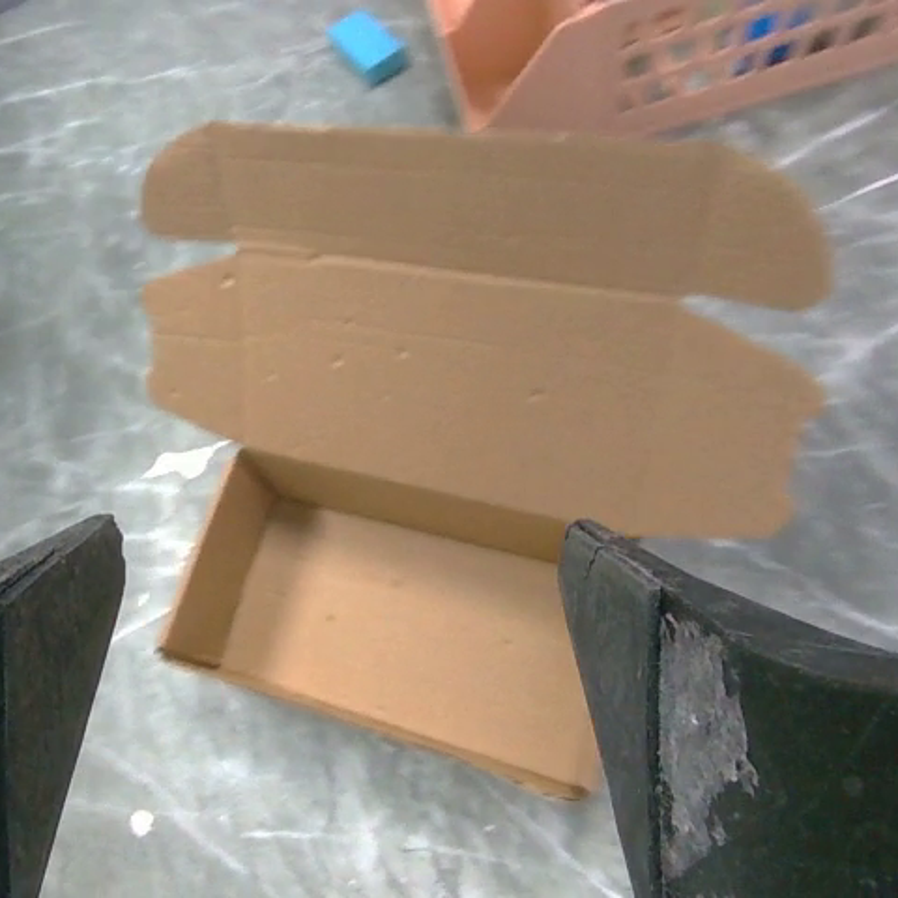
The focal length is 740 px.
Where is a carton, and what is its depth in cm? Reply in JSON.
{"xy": [444, 347], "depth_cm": 27.8}
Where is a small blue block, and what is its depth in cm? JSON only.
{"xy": [358, 36], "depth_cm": 48.9}
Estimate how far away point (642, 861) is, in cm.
10.7
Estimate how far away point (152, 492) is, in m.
0.40
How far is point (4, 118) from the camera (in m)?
0.58
